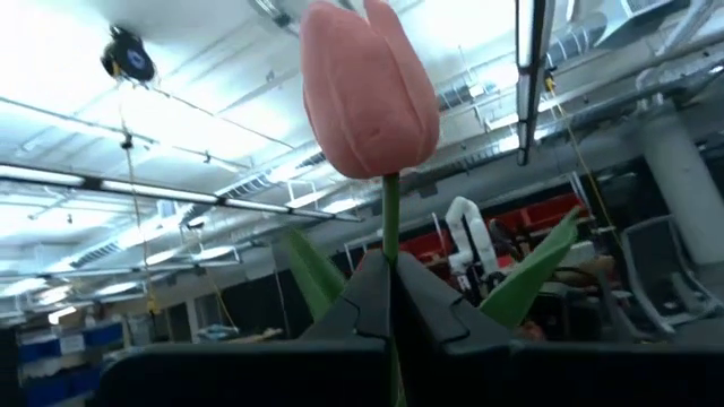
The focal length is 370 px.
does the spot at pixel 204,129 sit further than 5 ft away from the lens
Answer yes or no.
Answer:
yes
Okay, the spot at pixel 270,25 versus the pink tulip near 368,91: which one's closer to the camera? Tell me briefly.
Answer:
The pink tulip near 368,91, I think.
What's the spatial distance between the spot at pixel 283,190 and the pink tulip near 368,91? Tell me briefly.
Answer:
About 15.8 ft, straight-line.
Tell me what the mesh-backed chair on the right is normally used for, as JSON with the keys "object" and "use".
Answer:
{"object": "chair", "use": "sitting"}
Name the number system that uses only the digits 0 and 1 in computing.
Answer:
Binary
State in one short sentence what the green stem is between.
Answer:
The green stem is between the two dark fingers of the gripper.
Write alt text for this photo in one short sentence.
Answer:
A robot gripper holds a pink tulip upright in a workshop with bright ceiling lights.
